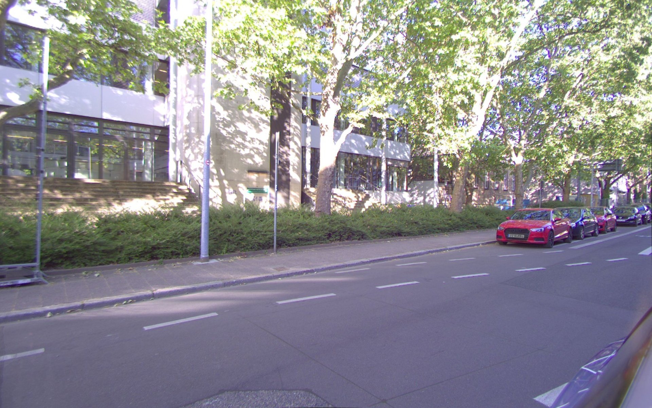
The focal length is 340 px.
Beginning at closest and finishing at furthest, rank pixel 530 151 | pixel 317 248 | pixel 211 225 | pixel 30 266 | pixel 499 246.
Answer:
1. pixel 30 266
2. pixel 211 225
3. pixel 317 248
4. pixel 499 246
5. pixel 530 151

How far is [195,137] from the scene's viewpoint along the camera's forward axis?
16.5m

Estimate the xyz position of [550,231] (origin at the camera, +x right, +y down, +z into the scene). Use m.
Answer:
(8.10, 1.07, 11.93)

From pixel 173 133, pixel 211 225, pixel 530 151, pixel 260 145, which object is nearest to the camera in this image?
pixel 211 225

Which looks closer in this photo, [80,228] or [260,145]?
[80,228]

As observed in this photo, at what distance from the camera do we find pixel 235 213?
31.1 ft

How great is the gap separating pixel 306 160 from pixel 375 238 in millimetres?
10514

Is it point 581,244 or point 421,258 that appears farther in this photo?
point 581,244

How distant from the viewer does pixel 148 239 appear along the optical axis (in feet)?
24.6

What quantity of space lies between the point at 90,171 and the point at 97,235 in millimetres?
12937

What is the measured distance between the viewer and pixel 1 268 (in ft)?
18.2

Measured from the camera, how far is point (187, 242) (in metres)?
8.03

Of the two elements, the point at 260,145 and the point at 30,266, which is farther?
the point at 260,145

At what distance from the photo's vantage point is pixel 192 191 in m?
16.5

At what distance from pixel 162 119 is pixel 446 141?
51.8ft

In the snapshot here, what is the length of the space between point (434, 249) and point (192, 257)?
24.3ft

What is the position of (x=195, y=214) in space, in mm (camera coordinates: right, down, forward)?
(-3699, 411, 9861)

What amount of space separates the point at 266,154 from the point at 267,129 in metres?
1.34

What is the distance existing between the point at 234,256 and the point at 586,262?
9.04 m

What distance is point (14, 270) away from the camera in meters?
5.55

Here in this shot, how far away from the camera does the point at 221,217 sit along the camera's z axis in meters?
9.55

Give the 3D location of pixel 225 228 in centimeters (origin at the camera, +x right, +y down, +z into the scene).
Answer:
(-262, 75, 919)

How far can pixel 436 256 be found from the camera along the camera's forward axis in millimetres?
9981
